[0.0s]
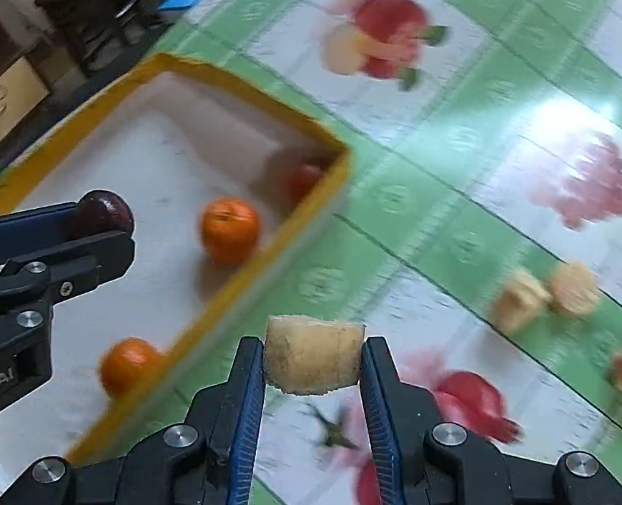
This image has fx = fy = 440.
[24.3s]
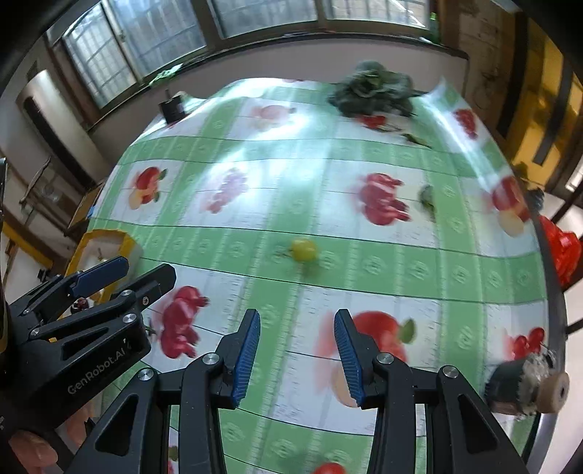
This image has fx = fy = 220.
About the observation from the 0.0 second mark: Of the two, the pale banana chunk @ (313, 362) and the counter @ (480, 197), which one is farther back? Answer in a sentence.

Between the pale banana chunk @ (313, 362) and the counter @ (480, 197), the greater distance from the camera belongs to the counter.

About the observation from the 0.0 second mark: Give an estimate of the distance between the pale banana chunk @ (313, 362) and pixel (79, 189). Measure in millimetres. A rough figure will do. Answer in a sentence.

The direct distance between the pale banana chunk @ (313, 362) and pixel (79, 189) works out to 254 mm.

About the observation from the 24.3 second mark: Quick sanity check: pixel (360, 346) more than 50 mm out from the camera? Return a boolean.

True

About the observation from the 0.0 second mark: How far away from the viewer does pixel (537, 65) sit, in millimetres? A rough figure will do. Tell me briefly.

Pixel (537, 65) appears at a camera distance of 285 mm.

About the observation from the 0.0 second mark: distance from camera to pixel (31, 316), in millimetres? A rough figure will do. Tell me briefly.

Pixel (31, 316) is at a depth of 94 mm.

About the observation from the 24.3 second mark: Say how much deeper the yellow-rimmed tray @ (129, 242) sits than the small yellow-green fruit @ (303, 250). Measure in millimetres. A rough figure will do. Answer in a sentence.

The difference in camera distance, the yellow-rimmed tray @ (129, 242) minus the small yellow-green fruit @ (303, 250), is 41 mm.

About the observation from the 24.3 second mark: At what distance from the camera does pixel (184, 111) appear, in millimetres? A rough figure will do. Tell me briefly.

The image puts pixel (184, 111) at a depth of 408 mm.

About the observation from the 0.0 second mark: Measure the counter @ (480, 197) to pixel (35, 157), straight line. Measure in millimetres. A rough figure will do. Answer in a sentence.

The 3D distance between the counter @ (480, 197) and pixel (35, 157) comes to 299 mm.

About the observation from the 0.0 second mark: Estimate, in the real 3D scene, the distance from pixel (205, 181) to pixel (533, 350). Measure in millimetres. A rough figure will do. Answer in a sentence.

In the real scene, pixel (205, 181) and pixel (533, 350) are separated by 220 mm, point to point.

